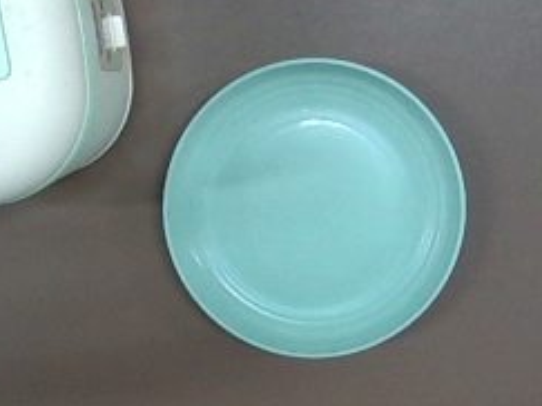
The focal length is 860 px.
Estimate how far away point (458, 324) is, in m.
0.604
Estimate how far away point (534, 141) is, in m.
0.571
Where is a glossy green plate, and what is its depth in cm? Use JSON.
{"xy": [313, 195], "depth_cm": 58.0}
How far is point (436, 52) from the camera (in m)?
0.558
